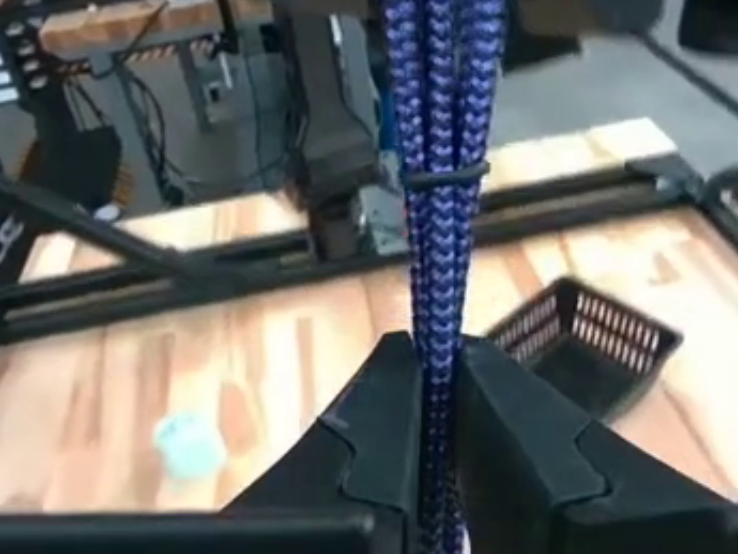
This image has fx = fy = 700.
[request] Can you tell how far pixel [127, 253] is from the camera in millimetres? A rough figure will do.
[reply] 645 mm
[request] From the camera's point of view, is pixel [75, 93] more than 800 mm away? Return a boolean.
[reply] True
[request] What is the depth value of pixel [460, 375] in millimetres? A rough figure will do.
[reply] 94 mm
[request] Which is farther away in this picture, pixel [563, 437] or pixel [170, 22]?
[reply] Pixel [170, 22]
[request] Give me the depth of pixel [407, 95]. Give it in millimetres. A rough figure will do.
[reply] 90 mm
